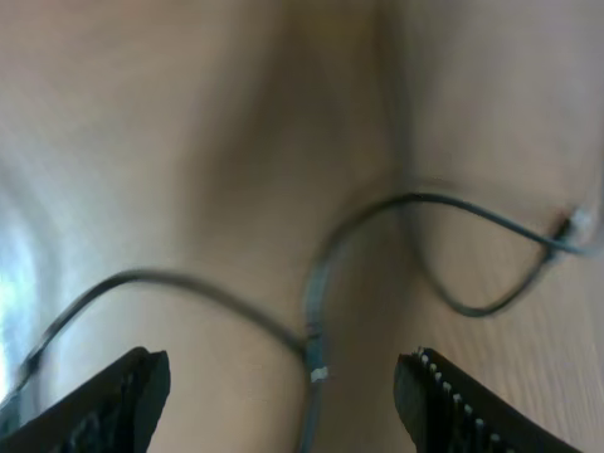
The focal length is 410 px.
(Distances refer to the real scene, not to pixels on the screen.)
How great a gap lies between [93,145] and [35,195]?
0.032 meters

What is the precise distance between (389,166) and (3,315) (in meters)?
0.205

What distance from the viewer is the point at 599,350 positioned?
0.346 meters

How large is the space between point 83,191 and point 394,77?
0.173 metres

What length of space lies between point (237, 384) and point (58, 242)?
0.374 ft

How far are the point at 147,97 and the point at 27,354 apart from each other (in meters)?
0.125

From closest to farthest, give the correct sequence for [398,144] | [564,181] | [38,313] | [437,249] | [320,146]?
[38,313] → [320,146] → [398,144] → [437,249] → [564,181]

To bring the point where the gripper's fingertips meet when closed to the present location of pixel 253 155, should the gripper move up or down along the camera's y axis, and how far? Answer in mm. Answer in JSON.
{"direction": "up", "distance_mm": 69}

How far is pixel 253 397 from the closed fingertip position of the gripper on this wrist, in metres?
0.141

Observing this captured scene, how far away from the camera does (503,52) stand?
0.867 feet

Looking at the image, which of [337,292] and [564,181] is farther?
[564,181]

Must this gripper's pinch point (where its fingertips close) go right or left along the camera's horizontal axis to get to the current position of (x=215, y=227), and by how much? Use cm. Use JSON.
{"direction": "left", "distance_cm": 3.8}

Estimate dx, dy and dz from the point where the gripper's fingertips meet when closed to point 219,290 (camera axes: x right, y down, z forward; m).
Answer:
(-0.037, -0.002, 0.111)

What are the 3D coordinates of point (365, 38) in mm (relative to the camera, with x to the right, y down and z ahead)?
(34, -102, 223)

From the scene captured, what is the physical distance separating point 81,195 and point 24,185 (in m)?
0.022

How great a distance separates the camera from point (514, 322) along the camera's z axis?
0.299 metres

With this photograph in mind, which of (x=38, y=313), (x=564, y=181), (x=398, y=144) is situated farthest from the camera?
(x=564, y=181)

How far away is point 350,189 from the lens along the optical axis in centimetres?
23.0

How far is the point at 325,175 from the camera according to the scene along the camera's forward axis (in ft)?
0.730

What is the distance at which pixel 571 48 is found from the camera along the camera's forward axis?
28.9 centimetres

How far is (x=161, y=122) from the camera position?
0.185 m

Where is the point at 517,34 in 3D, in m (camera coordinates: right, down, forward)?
(0.139, -0.123, 0.267)

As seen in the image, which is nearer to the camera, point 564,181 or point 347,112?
point 347,112

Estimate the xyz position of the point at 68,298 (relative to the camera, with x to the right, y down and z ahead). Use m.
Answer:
(-0.104, 0.032, 0.177)

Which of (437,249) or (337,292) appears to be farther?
(437,249)

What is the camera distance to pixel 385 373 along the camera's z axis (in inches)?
10.10

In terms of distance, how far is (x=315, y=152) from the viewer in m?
0.218
